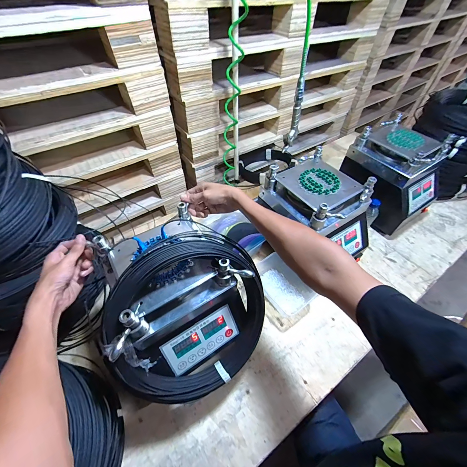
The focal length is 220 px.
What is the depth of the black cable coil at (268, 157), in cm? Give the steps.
Endpoints: (240, 177), (290, 154)
True span ≈ 26.3 cm
Span in pixels = √((290 - 240)² + (177 - 154)²) = 55 px
Depth = focal length · true span / span in pixels = 220 · 26.3 / 55 = 105.2 cm
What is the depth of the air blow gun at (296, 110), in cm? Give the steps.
Endpoints: (304, 78), (285, 152)
True span ≈ 21.0 cm
Span in pixels = √((304 - 285)² + (152 - 78)²) = 76 px
Depth = focal length · true span / span in pixels = 220 · 21.0 / 76 = 60.8 cm
